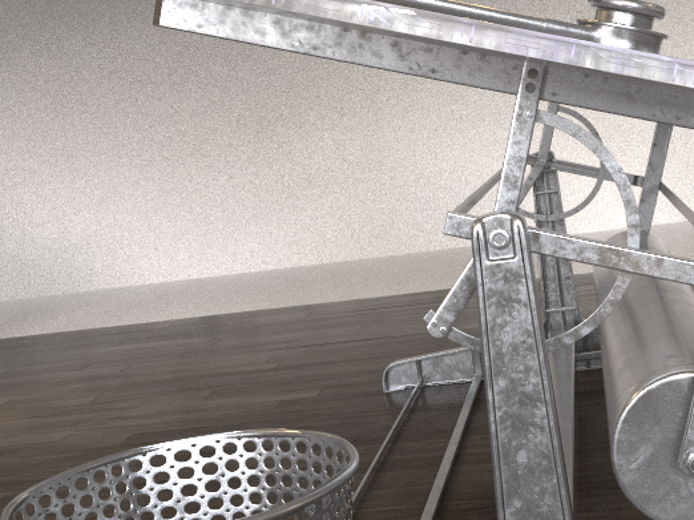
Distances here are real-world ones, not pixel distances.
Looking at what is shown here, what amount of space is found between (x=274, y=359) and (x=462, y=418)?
1.26m

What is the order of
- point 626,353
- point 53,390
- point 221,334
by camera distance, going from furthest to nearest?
point 221,334, point 53,390, point 626,353

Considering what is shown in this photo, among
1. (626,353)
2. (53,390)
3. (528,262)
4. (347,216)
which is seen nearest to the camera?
(528,262)

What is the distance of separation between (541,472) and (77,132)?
18.9 feet

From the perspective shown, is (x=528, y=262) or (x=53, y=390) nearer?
(x=528, y=262)

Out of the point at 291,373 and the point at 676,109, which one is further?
the point at 291,373

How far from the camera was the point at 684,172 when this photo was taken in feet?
20.1

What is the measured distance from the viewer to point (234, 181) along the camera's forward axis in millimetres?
6594

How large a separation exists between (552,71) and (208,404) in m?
2.15

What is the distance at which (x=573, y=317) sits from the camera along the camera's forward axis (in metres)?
3.04

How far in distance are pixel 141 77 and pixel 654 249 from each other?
15.0 ft

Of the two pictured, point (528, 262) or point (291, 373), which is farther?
point (291, 373)

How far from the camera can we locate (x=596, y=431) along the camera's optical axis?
2.47 metres

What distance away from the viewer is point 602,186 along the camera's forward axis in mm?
6207

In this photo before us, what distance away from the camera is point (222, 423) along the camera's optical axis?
3.04 metres

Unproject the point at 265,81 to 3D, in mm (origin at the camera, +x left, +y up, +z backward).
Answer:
(444, 975, -6482)

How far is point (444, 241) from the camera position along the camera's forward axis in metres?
6.41

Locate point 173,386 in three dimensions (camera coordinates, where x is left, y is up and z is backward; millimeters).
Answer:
(527, -385, -3635)

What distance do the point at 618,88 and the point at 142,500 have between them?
152 cm

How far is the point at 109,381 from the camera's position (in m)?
3.88

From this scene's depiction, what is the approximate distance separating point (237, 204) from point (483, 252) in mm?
5365

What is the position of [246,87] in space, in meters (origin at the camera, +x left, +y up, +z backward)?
(0.55, 0.95, -6.51)

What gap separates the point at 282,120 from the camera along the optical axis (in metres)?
6.49
